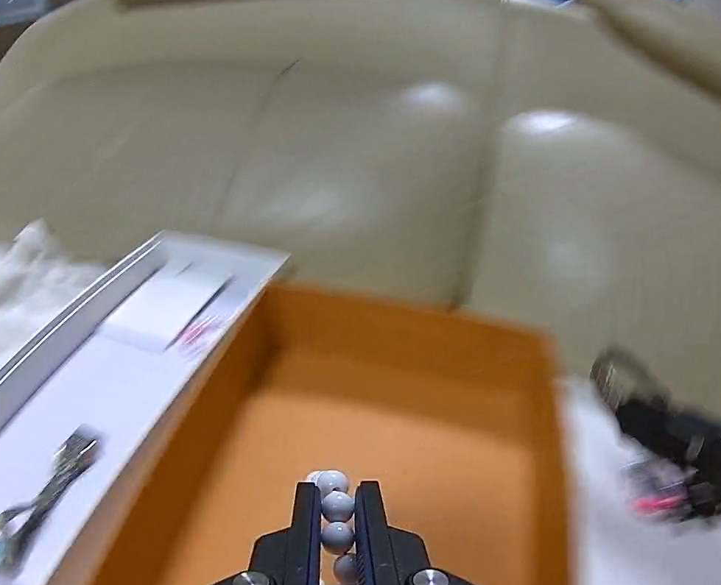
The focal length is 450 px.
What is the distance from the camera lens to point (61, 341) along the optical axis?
305 millimetres

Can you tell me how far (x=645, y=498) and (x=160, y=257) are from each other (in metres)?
0.489

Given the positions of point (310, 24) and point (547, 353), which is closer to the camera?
point (547, 353)

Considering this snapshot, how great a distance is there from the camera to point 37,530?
19.0 centimetres

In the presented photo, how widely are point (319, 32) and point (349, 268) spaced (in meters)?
0.345

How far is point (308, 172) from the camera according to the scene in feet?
1.452

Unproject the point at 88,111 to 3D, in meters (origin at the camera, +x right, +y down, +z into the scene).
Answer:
(-0.357, -0.267, 0.505)

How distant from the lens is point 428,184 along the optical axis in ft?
1.460

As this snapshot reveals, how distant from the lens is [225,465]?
258mm

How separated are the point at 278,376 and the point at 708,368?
16.18 inches

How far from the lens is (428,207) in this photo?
442mm

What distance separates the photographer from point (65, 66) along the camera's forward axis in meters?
0.609

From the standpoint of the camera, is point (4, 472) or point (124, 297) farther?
point (124, 297)

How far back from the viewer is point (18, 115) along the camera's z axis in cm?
53.9

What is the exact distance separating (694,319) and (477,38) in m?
0.416

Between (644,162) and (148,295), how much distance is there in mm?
519

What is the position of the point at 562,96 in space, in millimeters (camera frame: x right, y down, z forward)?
(253, -259, 497)

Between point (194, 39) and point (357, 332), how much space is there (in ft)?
1.706

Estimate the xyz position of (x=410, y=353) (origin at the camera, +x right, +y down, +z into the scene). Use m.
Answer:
(0.038, 0.046, 0.344)

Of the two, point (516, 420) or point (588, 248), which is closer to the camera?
point (516, 420)

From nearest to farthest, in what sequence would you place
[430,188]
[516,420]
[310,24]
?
[516,420] → [430,188] → [310,24]

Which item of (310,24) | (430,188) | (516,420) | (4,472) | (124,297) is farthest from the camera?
(310,24)

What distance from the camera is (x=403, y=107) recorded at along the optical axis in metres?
0.473
